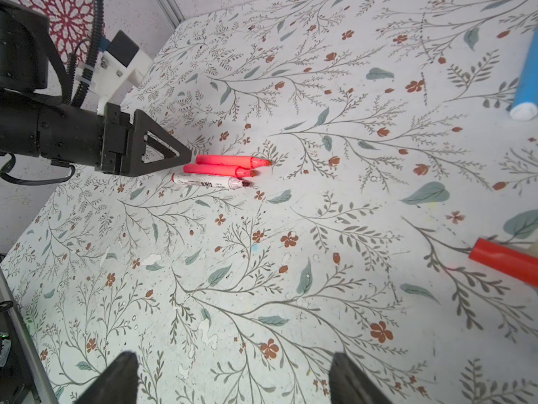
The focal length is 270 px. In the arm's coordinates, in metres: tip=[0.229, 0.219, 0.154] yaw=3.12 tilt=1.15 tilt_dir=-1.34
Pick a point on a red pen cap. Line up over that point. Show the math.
Red pen cap: pixel (525, 268)
Spot straight below the gripper: (323, 392)
Gap right in the image ≈ 0.140 m
Gap up in the image ≈ 0.056 m
Image right, in the arm's axes = (cos(yaw), sin(yaw)) = (cos(3.12), sin(3.12)) = (-1.000, 0.022)
Image up, in the arm's axes = (-sin(yaw), cos(yaw)) = (-0.022, -1.000)
Move = gap right × image right + gap up × image up = 0.140 × (-1.000, 0.022) + 0.056 × (-0.022, -1.000) = (-0.141, -0.053) m
Target = tip + move = (0.229, 0.219) + (-0.141, -0.053) = (0.088, 0.166) m
Distance to move = √((-0.141)² + (-0.053)²) = 0.151 m
Lined up before moving (within 0.02 m)? 0.151 ≥ 0.02, so no
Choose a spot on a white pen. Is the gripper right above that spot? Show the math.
White pen: pixel (198, 180)
Spot straight below the gripper: (323, 392)
Gap right in the image ≈ -0.114 m
Gap up in the image ≈ 0.229 m
Image right, in the arm's axes = (cos(yaw), sin(yaw)) = (cos(3.12), sin(3.12)) = (-1.000, 0.022)
Image up, in the arm's axes = (-sin(yaw), cos(yaw)) = (-0.022, -1.000)
Move = gap right × image right + gap up × image up = -0.114 × (-1.000, 0.022) + 0.229 × (-0.022, -1.000) = (0.109, -0.232) m
Target = tip + move = (0.229, 0.219) + (0.109, -0.232) = (0.338, -0.013) m
Distance to move = √(0.109² + (-0.232)²) = 0.256 m
Lined up (within 0.02 m)? 0.256 ≥ 0.02, so no
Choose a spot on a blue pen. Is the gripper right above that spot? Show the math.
Blue pen: pixel (533, 77)
Spot straight below the gripper: (323, 392)
Gap right in the image ≈ 0.213 m
Gap up in the image ≈ 0.195 m
Image right, in the arm's axes = (cos(yaw), sin(yaw)) = (cos(3.12), sin(3.12)) = (-1.000, 0.022)
Image up, in the arm's axes = (-sin(yaw), cos(yaw)) = (-0.022, -1.000)
Move = gap right × image right + gap up × image up = 0.213 × (-1.000, 0.022) + 0.195 × (-0.022, -1.000) = (-0.217, -0.190) m
Target = tip + move = (0.229, 0.219) + (-0.217, -0.190) = (0.012, 0.029) m
Distance to move = √((-0.217)² + (-0.190)²) = 0.288 m
Lined up (within 0.02 m)? 0.288 ≥ 0.02, so no
